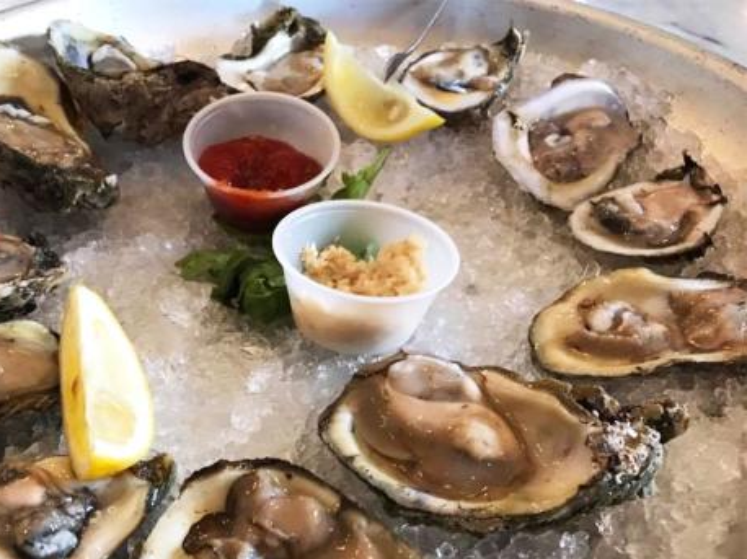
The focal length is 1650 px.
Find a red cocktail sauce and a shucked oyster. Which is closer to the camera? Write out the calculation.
Red cocktail sauce: at (258, 163), depth ≈ 62.6 cm
Shucked oyster: at (493, 442), depth ≈ 50.8 cm
Depths: 50.8 < 62.6
Closer: shucked oyster
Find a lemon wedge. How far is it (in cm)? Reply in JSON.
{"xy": [101, 390], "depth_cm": 51.2}
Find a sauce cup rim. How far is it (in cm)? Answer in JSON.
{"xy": [261, 100], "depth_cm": 64.3}
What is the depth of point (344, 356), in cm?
57.6
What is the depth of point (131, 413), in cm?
51.3
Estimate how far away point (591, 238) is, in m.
0.598
